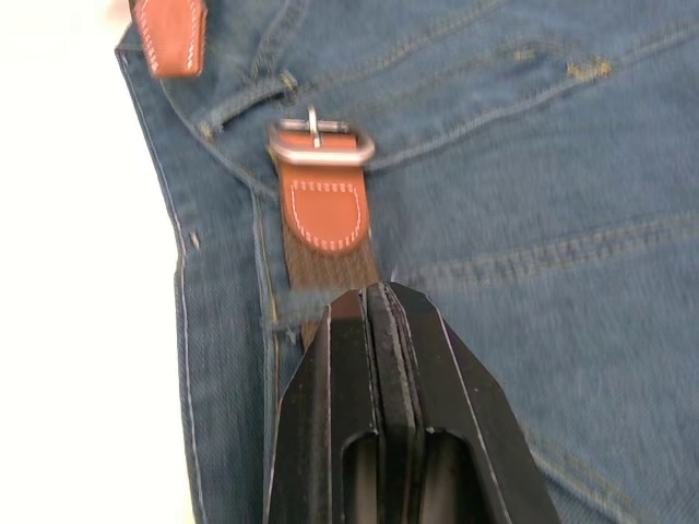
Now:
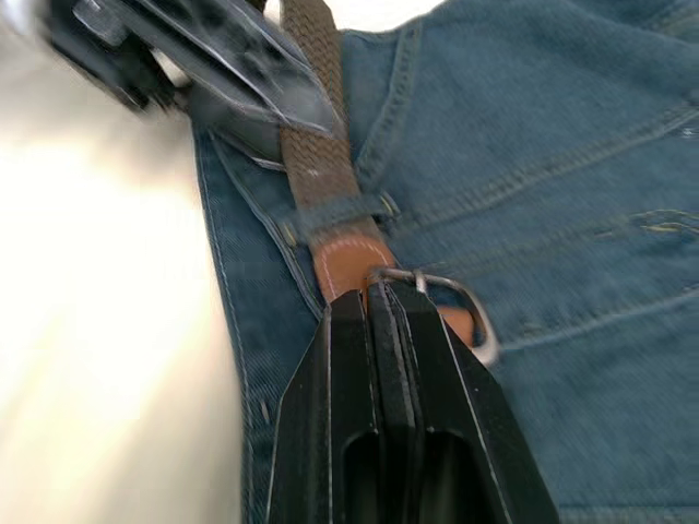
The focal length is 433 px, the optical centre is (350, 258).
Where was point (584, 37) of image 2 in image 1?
out of view
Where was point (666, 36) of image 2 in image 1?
out of view
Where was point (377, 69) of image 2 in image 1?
out of view
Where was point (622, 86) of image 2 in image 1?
out of view
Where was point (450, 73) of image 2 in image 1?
out of view
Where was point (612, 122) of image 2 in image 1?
out of view
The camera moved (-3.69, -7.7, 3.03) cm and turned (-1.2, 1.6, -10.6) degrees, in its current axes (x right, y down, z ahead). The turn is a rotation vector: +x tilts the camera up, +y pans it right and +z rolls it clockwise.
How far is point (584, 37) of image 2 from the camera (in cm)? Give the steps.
Same point in image 1: out of view, so can't triangulate
Depth ≈ 25.4 cm
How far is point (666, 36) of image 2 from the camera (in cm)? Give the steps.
Same point in image 1: out of view, so can't triangulate
Depth ≈ 24.3 cm
